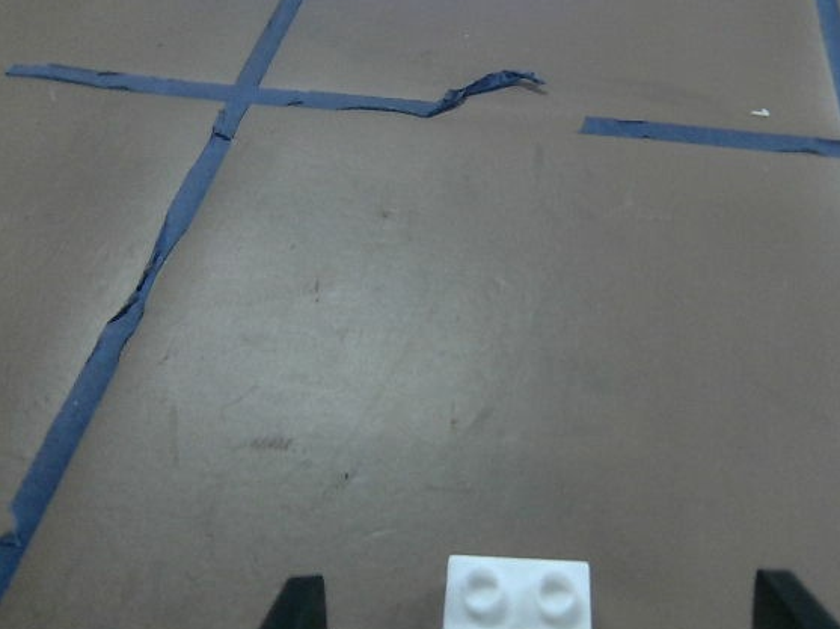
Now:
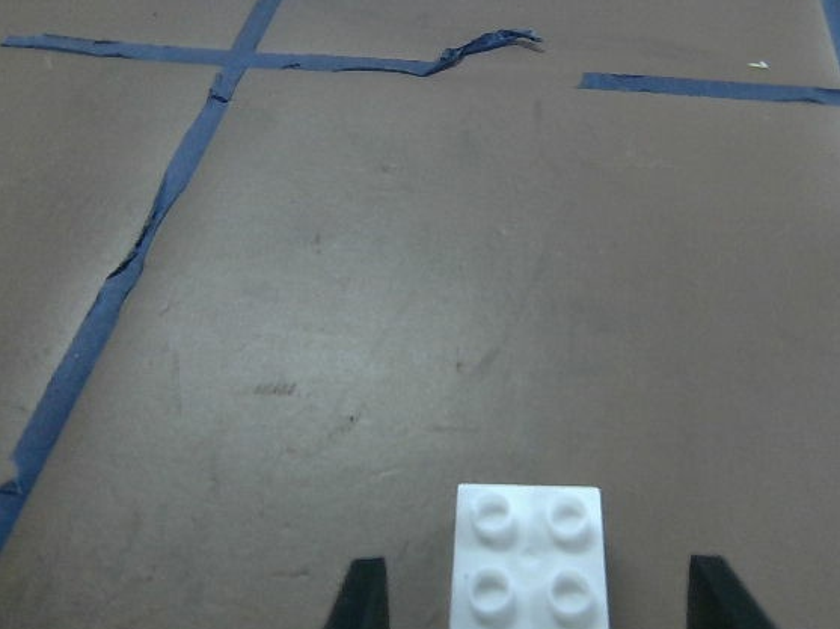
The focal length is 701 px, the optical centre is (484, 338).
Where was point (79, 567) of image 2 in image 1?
[74, 624]
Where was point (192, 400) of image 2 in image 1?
[189, 453]
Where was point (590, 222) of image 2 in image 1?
[588, 275]
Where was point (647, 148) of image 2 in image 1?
[647, 198]
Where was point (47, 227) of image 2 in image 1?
[49, 267]
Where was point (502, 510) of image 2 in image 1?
[492, 585]
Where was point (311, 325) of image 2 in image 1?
[308, 376]
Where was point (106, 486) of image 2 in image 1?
[102, 540]
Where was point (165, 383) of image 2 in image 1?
[162, 435]
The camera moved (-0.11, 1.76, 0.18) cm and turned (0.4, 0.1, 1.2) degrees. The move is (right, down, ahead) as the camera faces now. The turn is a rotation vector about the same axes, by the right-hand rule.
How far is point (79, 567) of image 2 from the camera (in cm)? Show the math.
In image 1: (74, 624)
Lens distortion: small
Without the rotation = (74, 624) rotated by (-0.4, -0.1, -1.2) degrees = (77, 639)
Shift in y = 639 - 567 = 72 px
Pixels from centre = 639 - 338 = 301 px
Depth = (focal length * move down - pixels from centre * move ahead) / shift = (701 * 1.76 - 301 * 0.18) / 72 = (1233.76 - 54.18) / 72 = 1179.58 / 72 = 16.4 cm
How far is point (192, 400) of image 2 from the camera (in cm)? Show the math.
In image 1: (189, 453)
Lens distortion: small
Without the rotation = (189, 453) rotated by (-0.4, -0.1, -1.2) degrees = (190, 464)
Shift in y = 464 - 400 = 64 px
Pixels from centre = 464 - 338 = 126 px
Depth = (focal length * move down - pixels from centre * move ahead) / shift = (701 * 1.76 - 126 * 0.18) / 64 = (1233.76 - 22.68) / 64 = 1211.08 / 64 = 18.9 cm
